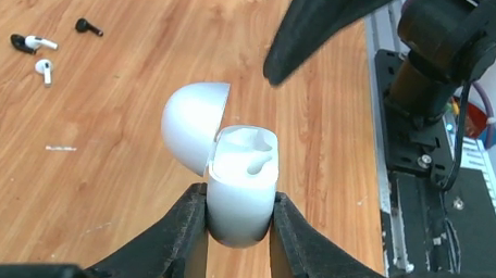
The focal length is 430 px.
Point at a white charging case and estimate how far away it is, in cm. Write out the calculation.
Position in the image: (239, 161)
Edges: (192, 83), (267, 231)
Size in pixels = √((267 − 192)² + (231 − 83)²) = 166 px
Actual size ≈ 5.0 cm
Distance = focal length × actual size ÷ size in pixels = 430 × 5.0 ÷ 166 = 13.0 cm
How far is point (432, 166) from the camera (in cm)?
42.3
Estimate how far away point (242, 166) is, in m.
0.120
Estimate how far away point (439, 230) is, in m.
0.381
